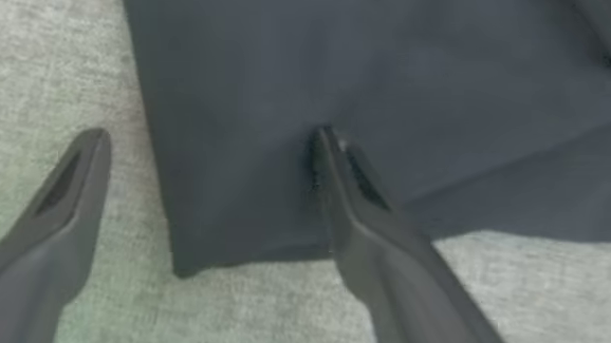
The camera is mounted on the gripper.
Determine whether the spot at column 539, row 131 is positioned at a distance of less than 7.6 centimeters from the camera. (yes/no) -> no
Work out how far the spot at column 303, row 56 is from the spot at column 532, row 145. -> 5.5 centimeters
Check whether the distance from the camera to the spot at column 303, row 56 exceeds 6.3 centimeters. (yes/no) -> yes
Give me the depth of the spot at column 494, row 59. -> 12.2 centimeters
